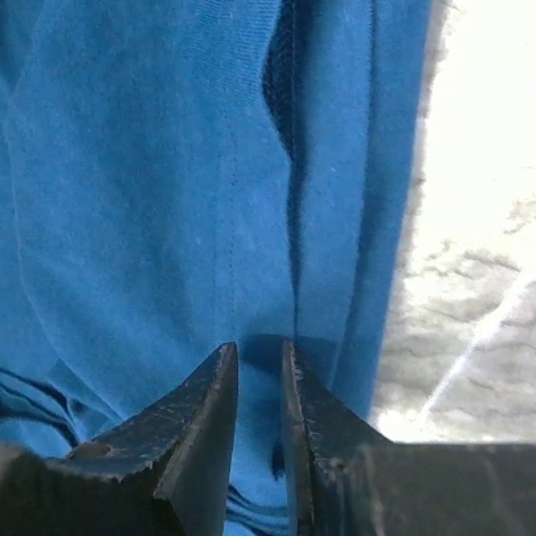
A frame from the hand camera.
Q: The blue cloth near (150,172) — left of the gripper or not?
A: Yes
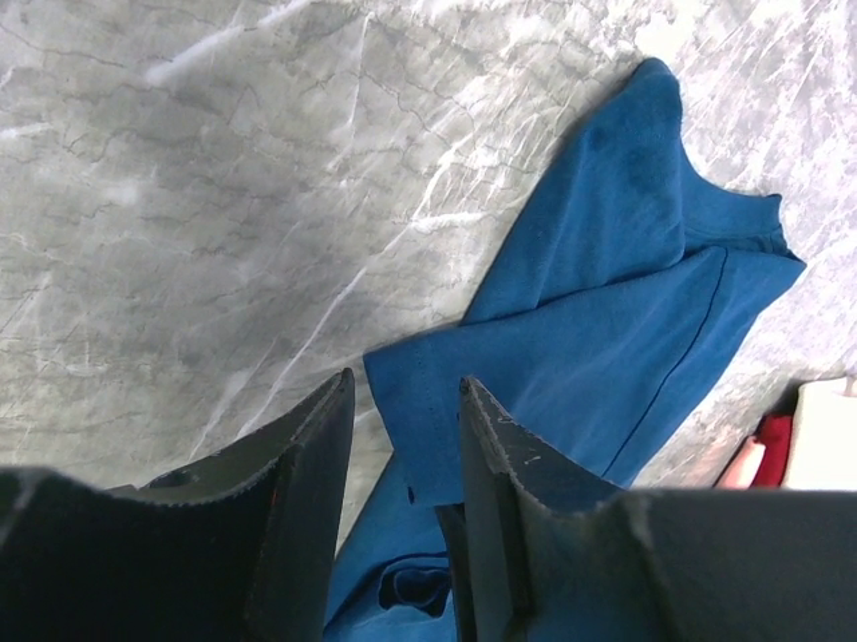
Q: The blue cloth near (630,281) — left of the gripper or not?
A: No
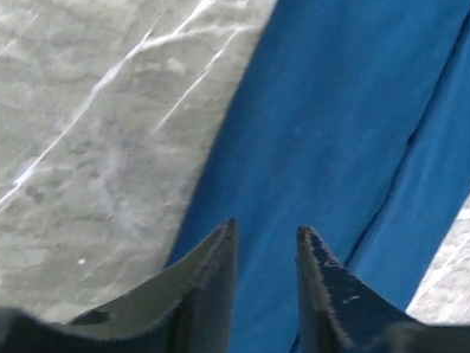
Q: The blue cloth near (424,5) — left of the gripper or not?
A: No
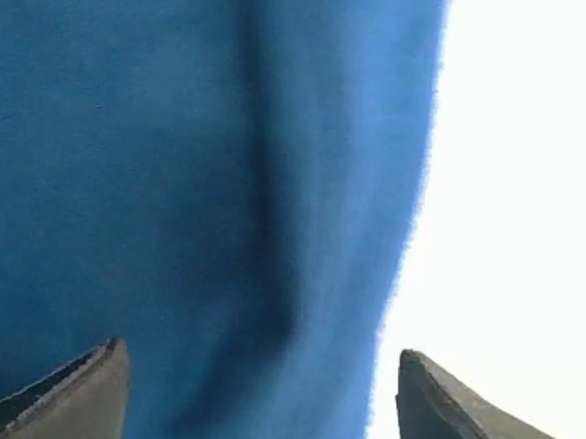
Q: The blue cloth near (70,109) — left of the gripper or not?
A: Yes
